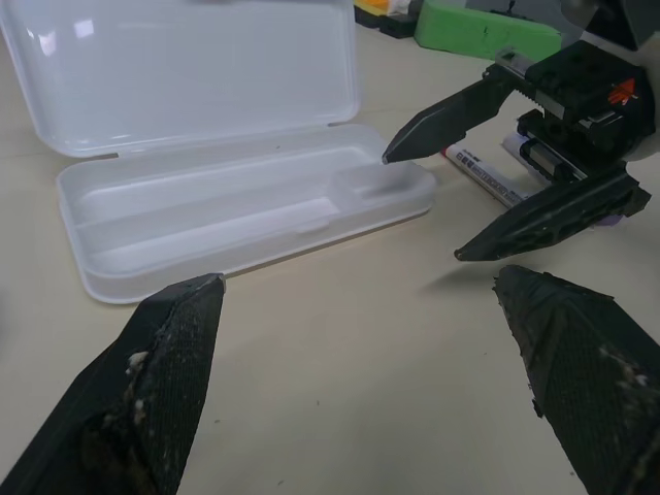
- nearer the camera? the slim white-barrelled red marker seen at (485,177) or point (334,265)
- point (334,265)
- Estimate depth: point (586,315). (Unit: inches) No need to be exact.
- approx. 3 inches
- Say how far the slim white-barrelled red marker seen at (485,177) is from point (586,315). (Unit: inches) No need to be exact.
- approx. 9 inches
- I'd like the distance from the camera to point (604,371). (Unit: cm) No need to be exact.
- approx. 6 centimeters
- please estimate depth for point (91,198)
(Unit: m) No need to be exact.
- approx. 0.22 meters
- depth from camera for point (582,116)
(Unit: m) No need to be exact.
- approx. 0.18 meters
